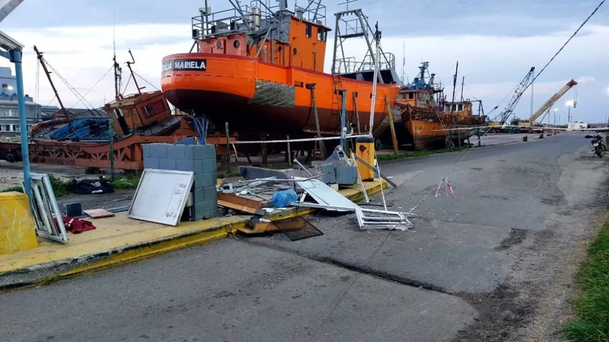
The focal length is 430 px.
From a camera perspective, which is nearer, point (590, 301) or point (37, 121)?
point (590, 301)

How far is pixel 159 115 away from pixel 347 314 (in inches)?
543

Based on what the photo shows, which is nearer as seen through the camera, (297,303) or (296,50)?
(297,303)

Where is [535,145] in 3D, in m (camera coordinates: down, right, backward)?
(-1.50, 13.61, -25.48)

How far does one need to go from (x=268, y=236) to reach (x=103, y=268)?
2.30 meters

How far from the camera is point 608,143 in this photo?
18.6 m

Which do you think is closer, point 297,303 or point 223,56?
point 297,303

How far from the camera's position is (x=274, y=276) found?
474 centimetres

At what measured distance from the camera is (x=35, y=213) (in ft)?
17.9

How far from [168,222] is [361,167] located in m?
5.71

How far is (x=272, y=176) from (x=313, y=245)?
3.76 meters

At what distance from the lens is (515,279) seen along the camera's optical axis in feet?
15.3

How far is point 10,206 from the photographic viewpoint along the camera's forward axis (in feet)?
15.8

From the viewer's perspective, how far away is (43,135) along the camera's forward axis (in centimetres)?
1802

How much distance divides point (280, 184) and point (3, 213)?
4.97m

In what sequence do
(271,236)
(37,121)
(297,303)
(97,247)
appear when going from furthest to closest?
(37,121), (271,236), (97,247), (297,303)

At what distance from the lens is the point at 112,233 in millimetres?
5668

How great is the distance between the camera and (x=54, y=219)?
5480 millimetres

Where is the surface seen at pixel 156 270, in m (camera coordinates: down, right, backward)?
(1.12, -1.66, -4.86)

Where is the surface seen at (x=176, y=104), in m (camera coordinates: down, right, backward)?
(-2.22, -4.26, -14.40)

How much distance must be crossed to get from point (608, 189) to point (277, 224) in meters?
8.27

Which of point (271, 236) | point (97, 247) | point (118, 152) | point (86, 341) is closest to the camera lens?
point (86, 341)

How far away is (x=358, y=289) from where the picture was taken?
437cm
